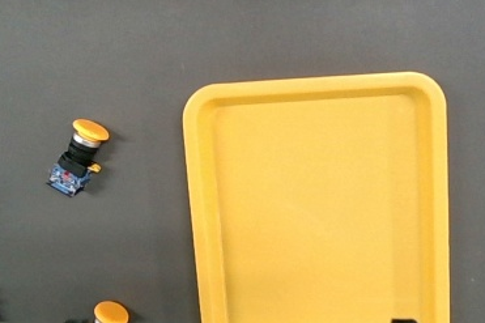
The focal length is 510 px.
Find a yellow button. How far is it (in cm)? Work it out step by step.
Location: (109, 313)
Edge pixels: (94, 314), (128, 314)
Span in the image = 128 - 94 = 34 px
True span ≈ 3.7 cm
Distance from the camera = focal length · true span / span in the image = 510 · 3.7 / 34 = 55.5 cm
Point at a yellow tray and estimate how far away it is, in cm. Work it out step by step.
Location: (318, 175)
Edge pixels: (194, 239), (447, 224)
Span in the image = √((447 - 194)² + (239 - 224)²) = 253 px
True span ≈ 26.7 cm
Distance from the camera = focal length · true span / span in the image = 510 · 26.7 / 253 = 53.8 cm
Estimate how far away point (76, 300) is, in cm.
59.1
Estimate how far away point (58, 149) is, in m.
0.57
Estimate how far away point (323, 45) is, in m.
0.53
